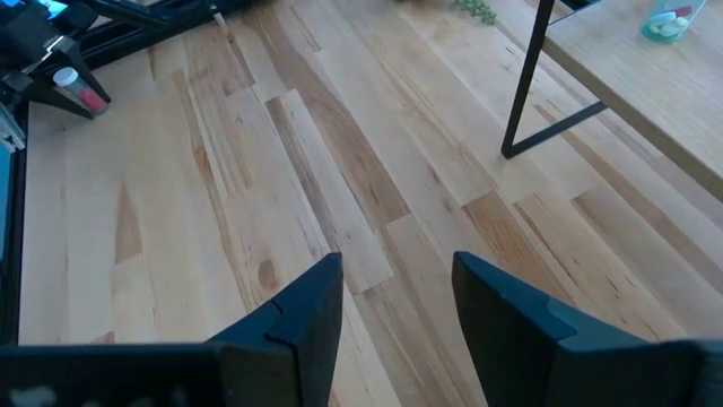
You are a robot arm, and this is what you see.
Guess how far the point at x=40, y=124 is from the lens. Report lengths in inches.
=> 20.2 in
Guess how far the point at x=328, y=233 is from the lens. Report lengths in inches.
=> 14.6 in
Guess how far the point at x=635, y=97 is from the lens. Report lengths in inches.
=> 8.6 in
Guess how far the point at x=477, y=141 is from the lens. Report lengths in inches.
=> 15.6 in
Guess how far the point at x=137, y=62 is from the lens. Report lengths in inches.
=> 21.6 in
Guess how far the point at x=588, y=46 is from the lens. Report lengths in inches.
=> 9.5 in
